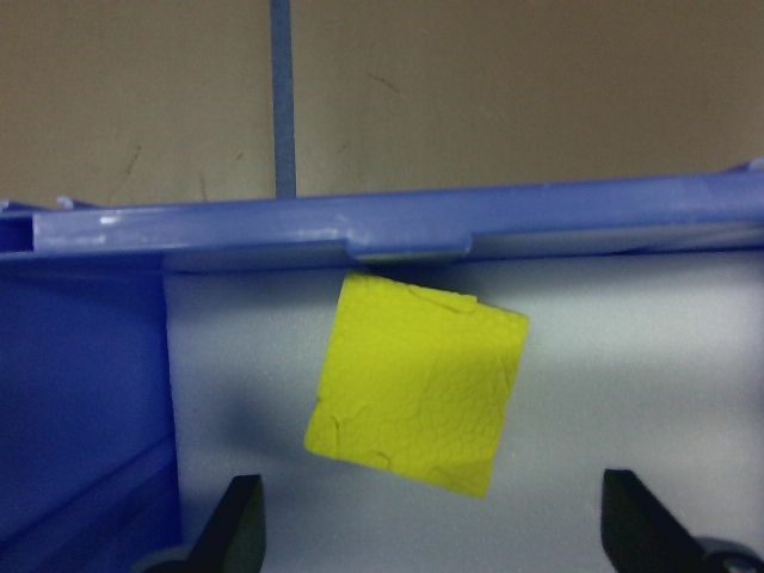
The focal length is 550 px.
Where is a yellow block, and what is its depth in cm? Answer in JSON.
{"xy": [418, 380], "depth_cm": 17.5}
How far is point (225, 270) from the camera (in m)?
0.226
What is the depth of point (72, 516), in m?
0.176
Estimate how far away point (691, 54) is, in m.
0.254
